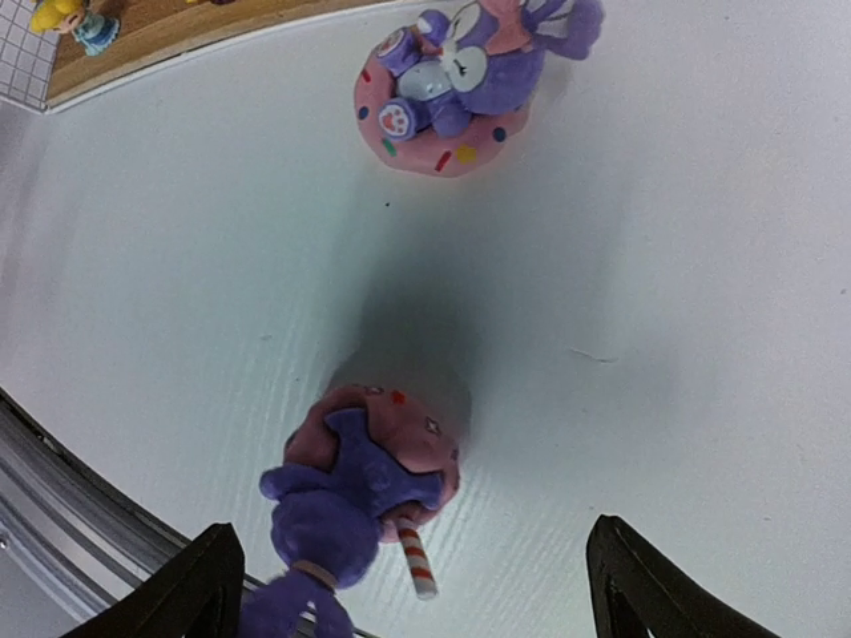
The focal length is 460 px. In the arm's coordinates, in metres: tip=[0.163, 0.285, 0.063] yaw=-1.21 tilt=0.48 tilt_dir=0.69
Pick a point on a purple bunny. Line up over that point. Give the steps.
Purple bunny: pixel (476, 63)
Where the gripper would land: (436, 489)
Error right in the picture: about 0.017 m
Error up in the picture: about 0.123 m
Picture right, in the arm's axes = (cos(yaw), sin(yaw)) = (cos(-1.21), sin(-1.21)) = (0.353, -0.936)
Picture up, in the arm's axes = (-sin(yaw), cos(yaw)) = (0.936, 0.353)
Move = error right * picture right + error up * picture up = 0.017 * (0.353, -0.936) + 0.123 * (0.936, 0.353) = (0.121, 0.028) m
Goal = tip + move = (0.163, 0.285) + (0.121, 0.028) = (0.284, 0.313) m
Distance to move = sqrt(0.121^2 + 0.028^2) = 0.124 m
Lined up before the move (within 0.02 m)? 0.124 >= 0.02, so no
